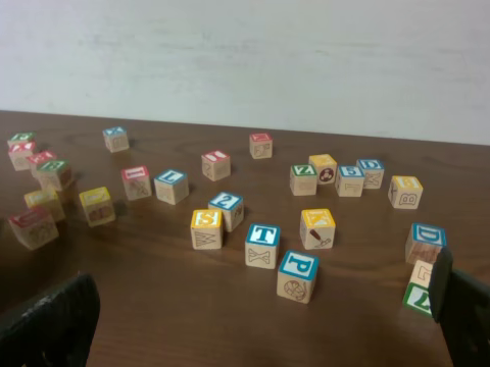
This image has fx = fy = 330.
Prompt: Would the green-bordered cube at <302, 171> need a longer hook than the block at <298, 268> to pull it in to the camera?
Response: yes

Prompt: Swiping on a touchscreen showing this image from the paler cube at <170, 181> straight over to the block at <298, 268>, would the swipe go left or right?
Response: right

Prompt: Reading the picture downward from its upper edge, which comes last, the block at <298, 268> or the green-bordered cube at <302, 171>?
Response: the block

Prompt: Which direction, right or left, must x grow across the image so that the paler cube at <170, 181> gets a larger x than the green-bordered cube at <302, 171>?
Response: left

